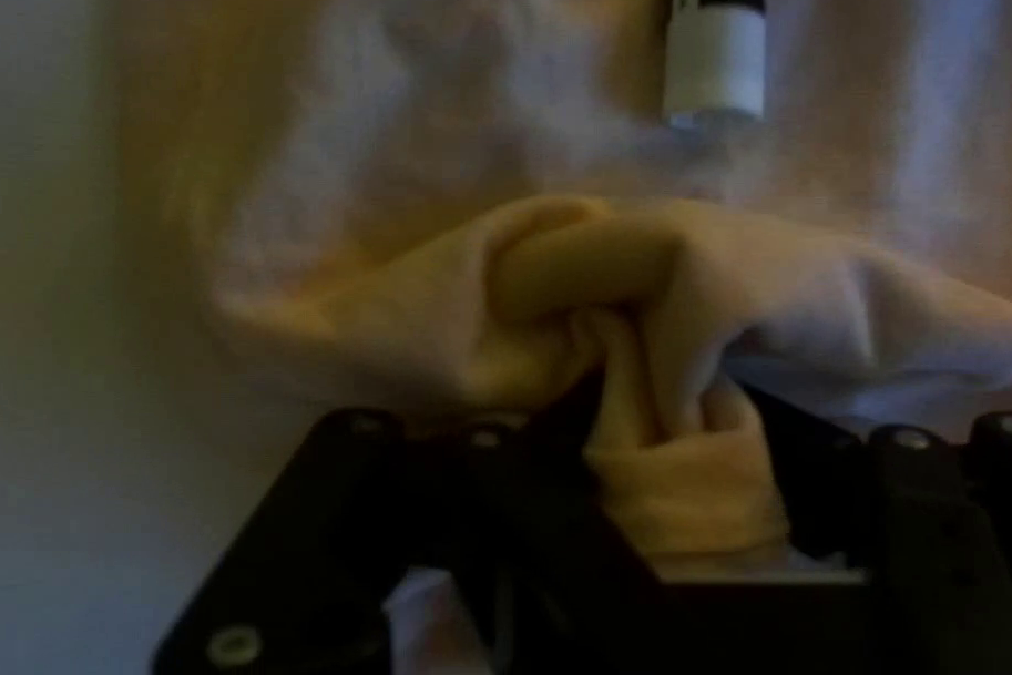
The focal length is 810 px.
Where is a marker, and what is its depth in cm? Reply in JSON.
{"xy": [719, 44], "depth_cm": 15.0}
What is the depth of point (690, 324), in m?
0.132
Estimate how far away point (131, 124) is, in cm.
15.9
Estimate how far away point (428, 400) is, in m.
0.143
